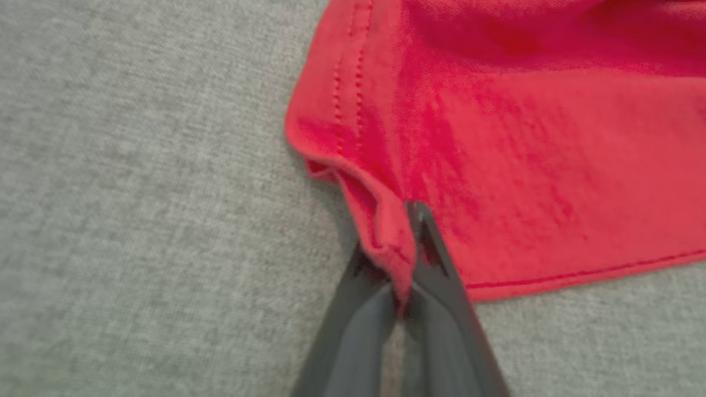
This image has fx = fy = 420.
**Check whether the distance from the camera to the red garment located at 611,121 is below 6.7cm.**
no

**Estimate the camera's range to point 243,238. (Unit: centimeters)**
8.5cm

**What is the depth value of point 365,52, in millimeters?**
103mm

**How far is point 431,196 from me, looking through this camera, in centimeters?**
9.6cm

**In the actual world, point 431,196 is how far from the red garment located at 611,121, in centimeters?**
5.9cm

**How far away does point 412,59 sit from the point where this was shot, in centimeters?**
10.6cm

